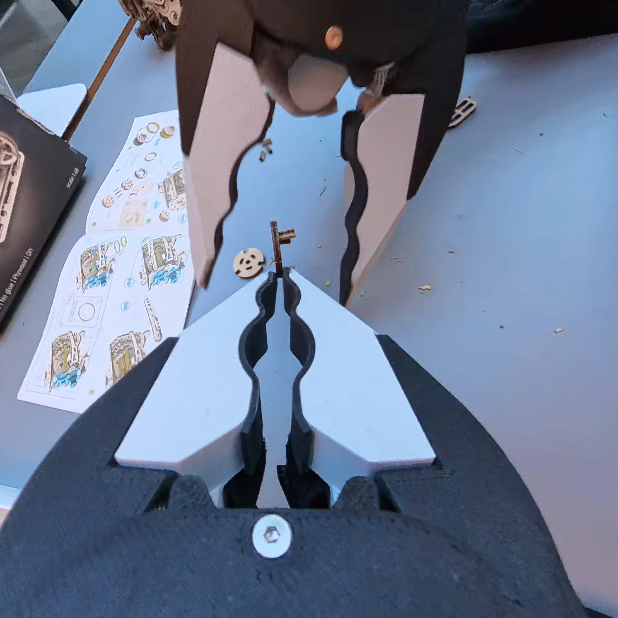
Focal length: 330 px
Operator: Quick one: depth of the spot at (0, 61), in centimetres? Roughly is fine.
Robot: 254 cm
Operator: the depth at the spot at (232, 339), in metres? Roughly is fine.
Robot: 0.09 m
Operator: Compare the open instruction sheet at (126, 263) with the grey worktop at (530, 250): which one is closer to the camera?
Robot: the grey worktop
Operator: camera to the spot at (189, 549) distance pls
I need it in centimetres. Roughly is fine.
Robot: 5 cm
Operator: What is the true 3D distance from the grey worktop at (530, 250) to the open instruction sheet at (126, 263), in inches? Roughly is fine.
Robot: 11 in
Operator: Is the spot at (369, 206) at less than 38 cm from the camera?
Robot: yes
